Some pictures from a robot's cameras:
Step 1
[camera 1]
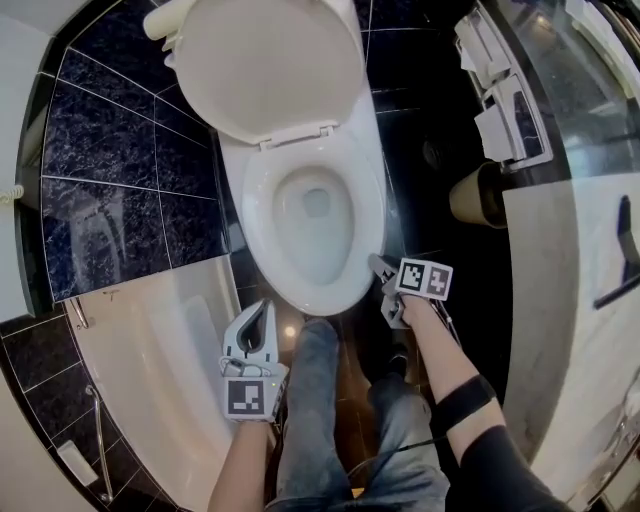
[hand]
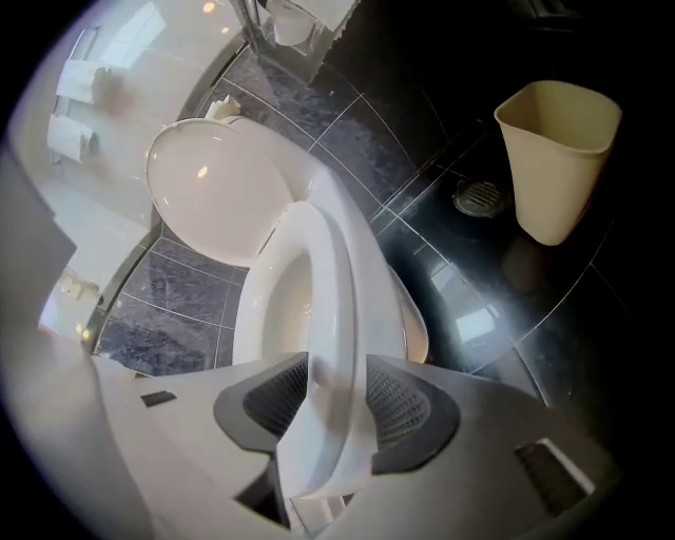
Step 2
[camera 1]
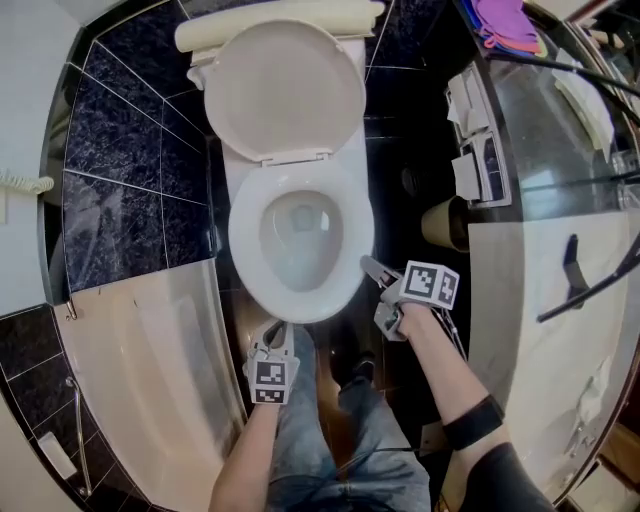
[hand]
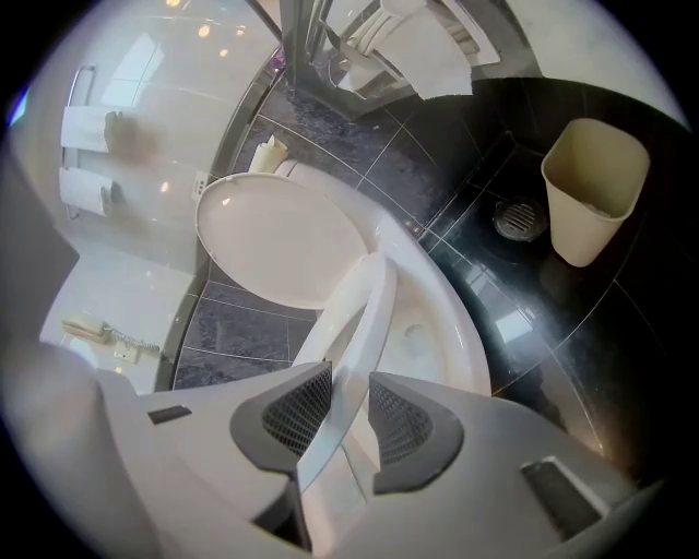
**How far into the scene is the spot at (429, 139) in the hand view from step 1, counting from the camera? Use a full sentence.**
From where the picture was taken, the spot at (429, 139) in the hand view from step 1 is about 49.3cm away.

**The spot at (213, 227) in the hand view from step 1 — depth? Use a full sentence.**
The camera is separated from the spot at (213, 227) in the hand view from step 1 by 35.6cm.

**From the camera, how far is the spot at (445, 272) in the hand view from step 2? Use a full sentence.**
Looking through the camera, the spot at (445, 272) in the hand view from step 2 is about 62.9cm away.

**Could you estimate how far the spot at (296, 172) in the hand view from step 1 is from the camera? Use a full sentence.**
Along the camera's viewing axis, the spot at (296, 172) in the hand view from step 1 is 34.0cm out.

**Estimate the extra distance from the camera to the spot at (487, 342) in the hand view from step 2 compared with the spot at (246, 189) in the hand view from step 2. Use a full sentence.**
Behind the spot at (246, 189) in the hand view from step 2, at a greater camera distance, sits the spot at (487, 342) in the hand view from step 2, by 14.3cm.

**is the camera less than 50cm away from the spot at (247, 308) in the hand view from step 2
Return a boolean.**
false

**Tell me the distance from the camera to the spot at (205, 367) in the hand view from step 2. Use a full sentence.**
Looking through the camera, the spot at (205, 367) in the hand view from step 2 is about 41.1cm away.

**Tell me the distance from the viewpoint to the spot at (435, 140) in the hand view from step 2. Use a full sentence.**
Along the camera's viewing axis, the spot at (435, 140) in the hand view from step 2 is 45.7cm out.

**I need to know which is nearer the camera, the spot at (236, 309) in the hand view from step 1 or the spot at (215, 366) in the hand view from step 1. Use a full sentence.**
Measured from the camera, the closer of the spot at (236, 309) in the hand view from step 1 and the spot at (215, 366) in the hand view from step 1 is the spot at (215, 366) in the hand view from step 1.

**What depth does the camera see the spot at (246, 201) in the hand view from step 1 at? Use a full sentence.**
Along the camera's viewing axis, the spot at (246, 201) in the hand view from step 1 is 32.8cm out.

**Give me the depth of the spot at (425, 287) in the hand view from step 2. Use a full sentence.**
Looking through the camera, the spot at (425, 287) in the hand view from step 2 is about 27.1cm away.

